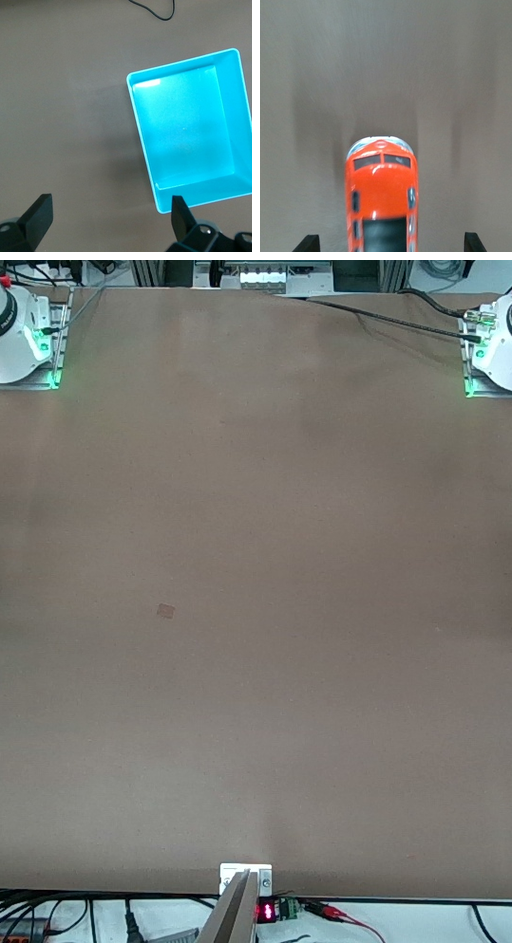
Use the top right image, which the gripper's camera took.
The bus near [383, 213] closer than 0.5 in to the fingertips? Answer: no
